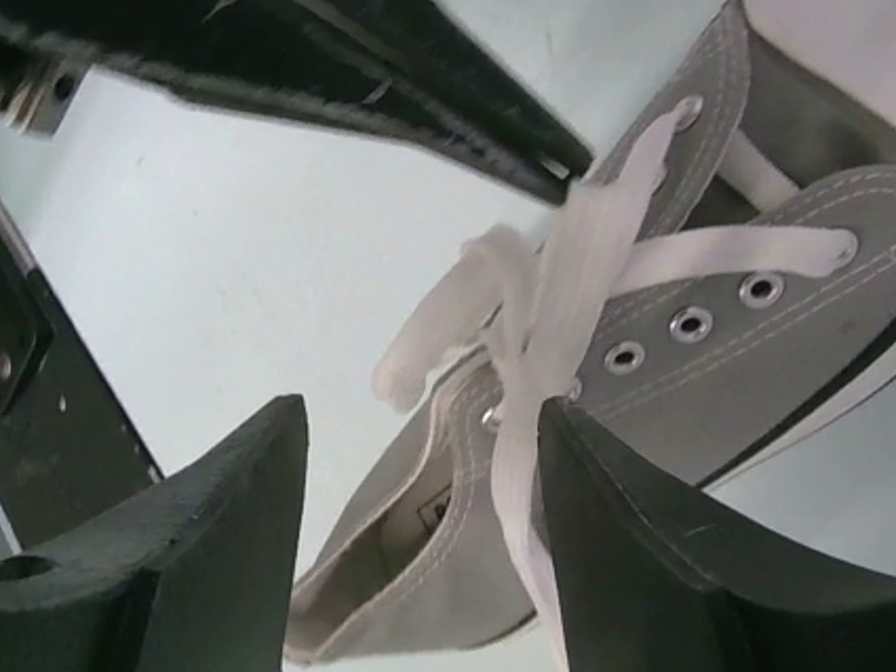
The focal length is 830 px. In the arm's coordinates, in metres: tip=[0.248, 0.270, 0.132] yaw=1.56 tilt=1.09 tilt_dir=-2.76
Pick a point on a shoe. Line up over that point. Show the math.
Shoe: pixel (861, 154)
Going straight down, the gripper lands at: (517, 405)
Error right in the picture ≈ 0.062 m
Error up in the picture ≈ 0.052 m
Picture right, in the arm's axes = (cos(yaw), sin(yaw)) = (cos(1.56), sin(1.56)) = (0.011, 1.000)
Picture up, in the arm's axes = (-sin(yaw), cos(yaw)) = (-1.000, 0.011)
Move = error right · picture right + error up · picture up = 0.062 · (0.011, 1.000) + 0.052 · (-1.000, 0.011) = (-0.051, 0.063) m
Goal = tip + move = (0.248, 0.270) + (-0.051, 0.063) = (0.197, 0.333) m
Length of the move = √((-0.051)² + 0.063²) = 0.081 m
Lined up to begin with (within 0.02 m)? 0.081 ≥ 0.02, so no
